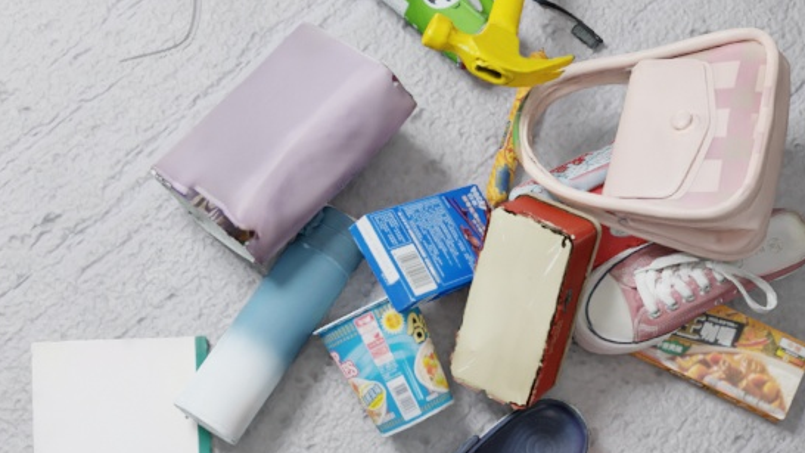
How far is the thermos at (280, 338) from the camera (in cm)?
117.5
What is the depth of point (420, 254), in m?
1.165
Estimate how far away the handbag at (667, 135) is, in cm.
116.2
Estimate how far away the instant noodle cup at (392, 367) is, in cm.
117.3
